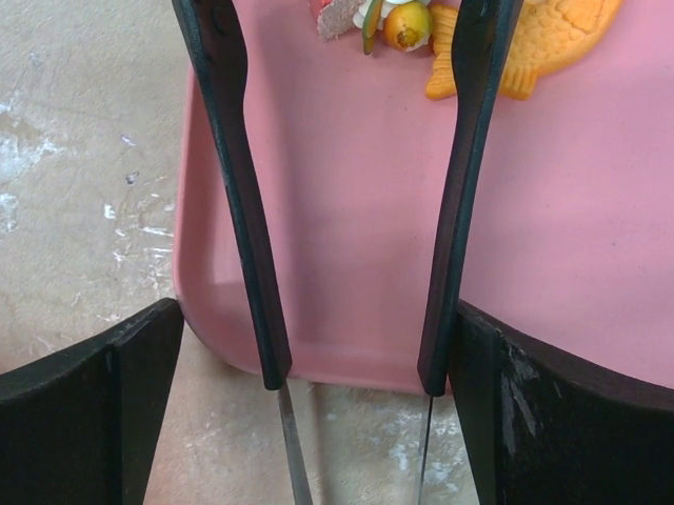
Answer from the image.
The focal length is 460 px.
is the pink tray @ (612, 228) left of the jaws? No
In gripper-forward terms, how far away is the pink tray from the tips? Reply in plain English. Looking down the gripper's axis, the fingertips are behind the pink tray by 19 millimetres.
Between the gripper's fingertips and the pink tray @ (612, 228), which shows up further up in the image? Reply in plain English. The pink tray @ (612, 228) is further up in the image.
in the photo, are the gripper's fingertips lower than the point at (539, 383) No.
